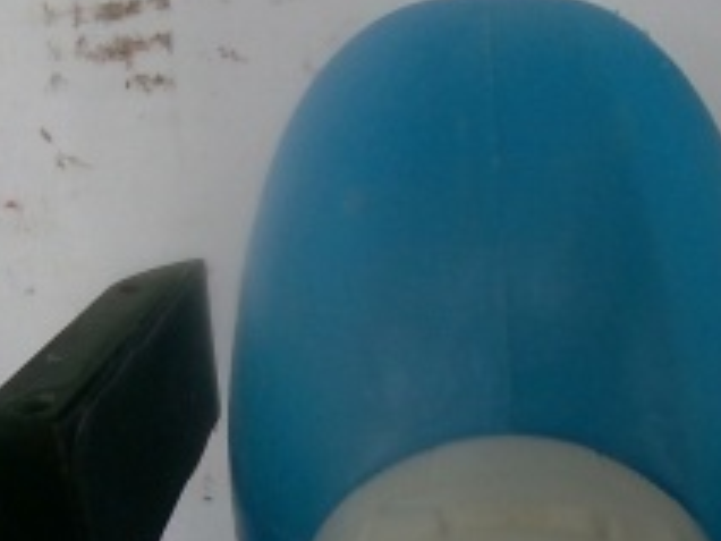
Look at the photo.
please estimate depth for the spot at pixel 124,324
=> 8.7 cm.
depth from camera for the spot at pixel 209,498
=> 25.6 cm.
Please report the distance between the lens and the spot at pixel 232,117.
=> 22.4 cm.
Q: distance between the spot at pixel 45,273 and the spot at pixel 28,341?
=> 2.5 cm.
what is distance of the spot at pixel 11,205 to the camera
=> 24.1 cm.
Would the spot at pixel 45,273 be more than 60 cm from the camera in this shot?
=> No.
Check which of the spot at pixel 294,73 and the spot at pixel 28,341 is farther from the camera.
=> The spot at pixel 28,341.
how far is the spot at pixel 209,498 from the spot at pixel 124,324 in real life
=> 18.5 cm.
